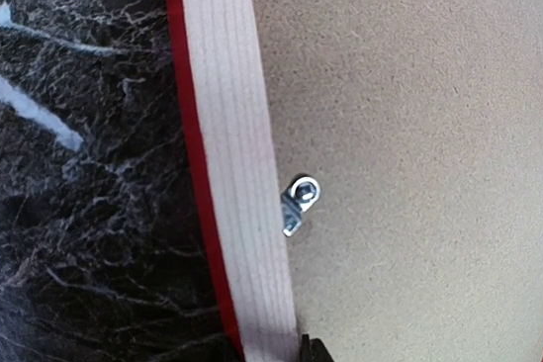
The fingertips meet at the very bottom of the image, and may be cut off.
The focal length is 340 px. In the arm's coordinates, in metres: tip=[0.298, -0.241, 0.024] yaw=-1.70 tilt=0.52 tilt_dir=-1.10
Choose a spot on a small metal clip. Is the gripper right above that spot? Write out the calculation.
Small metal clip: at (300, 197)
Going straight down, the gripper lands at: (269, 354)
Offset right in the image ≈ 0.010 m
Offset up in the image ≈ 0.048 m
Image right, in the arm's axes = (cos(yaw), sin(yaw)) = (cos(-1.70), sin(-1.70)) = (-0.129, -0.992)
Image up, in the arm's axes = (-sin(yaw), cos(yaw)) = (0.992, -0.129)
Move = offset right × image right + offset up × image up = 0.010 × (-0.129, -0.992) + 0.048 × (0.992, -0.129) = (0.046, -0.016) m
New position = tip + move = (0.298, -0.241) + (0.046, -0.016) = (0.344, -0.257) m
Length of the move = √(0.046² + (-0.016)²) = 0.049 m
Lined up (within 0.02 m)? 0.049 ≥ 0.02, so no
